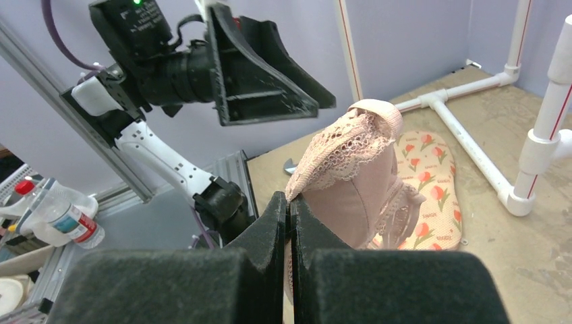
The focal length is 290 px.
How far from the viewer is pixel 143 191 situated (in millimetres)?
833

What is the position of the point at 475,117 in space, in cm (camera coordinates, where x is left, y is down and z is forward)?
(-43.2, -11.7, 68.2)

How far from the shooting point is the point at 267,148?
35.01 inches

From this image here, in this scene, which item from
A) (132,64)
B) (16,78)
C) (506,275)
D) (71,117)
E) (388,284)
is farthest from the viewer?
(16,78)

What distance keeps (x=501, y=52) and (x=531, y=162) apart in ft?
1.64

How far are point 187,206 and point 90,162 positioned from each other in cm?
40.6

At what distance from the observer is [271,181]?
2.453 feet

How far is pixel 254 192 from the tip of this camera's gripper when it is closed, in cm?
59.9

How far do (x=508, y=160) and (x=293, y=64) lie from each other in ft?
1.66

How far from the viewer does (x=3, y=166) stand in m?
1.27

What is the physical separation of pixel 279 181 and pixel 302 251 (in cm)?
66.6

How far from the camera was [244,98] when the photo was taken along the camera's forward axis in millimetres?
251

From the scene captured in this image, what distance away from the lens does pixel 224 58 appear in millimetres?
243

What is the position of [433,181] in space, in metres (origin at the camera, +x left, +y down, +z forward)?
(-0.265, 0.027, 0.546)

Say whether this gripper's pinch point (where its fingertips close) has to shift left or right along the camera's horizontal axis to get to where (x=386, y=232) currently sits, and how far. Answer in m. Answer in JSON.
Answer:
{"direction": "right", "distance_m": 0.060}

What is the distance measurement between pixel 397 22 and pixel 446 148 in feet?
1.22

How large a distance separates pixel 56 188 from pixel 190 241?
16.02 inches

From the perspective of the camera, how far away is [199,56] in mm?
284

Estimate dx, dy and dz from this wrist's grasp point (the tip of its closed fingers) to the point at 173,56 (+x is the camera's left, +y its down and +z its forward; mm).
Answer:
(119, -128, 147)

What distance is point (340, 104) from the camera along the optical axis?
0.86 metres

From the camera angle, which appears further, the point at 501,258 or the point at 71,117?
the point at 71,117

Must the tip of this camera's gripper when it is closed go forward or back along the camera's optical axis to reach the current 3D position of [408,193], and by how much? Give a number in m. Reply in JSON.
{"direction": "forward", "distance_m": 0.023}

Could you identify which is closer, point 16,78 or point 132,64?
point 132,64

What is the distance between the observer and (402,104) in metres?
0.76

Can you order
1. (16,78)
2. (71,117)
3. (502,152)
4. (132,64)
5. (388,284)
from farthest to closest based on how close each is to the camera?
(16,78), (71,117), (502,152), (132,64), (388,284)

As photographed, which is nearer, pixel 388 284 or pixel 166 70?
pixel 388 284

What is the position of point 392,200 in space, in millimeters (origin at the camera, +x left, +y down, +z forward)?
(-57, 19, 166)
